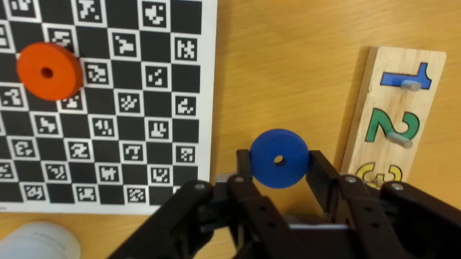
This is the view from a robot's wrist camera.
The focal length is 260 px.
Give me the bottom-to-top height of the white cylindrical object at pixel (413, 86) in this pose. It's 0.025m tall.
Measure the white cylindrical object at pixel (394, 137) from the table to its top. Its top is 0.034m up.
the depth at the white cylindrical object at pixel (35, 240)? Estimated at 0.214m.
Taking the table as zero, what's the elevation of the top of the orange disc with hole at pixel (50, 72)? Its top is 0.026m up.
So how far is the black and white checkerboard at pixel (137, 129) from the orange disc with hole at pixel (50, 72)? Somewhere around 0.066m.
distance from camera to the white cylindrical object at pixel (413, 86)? 0.188m.
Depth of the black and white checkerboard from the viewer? I'd estimate 0.198m.
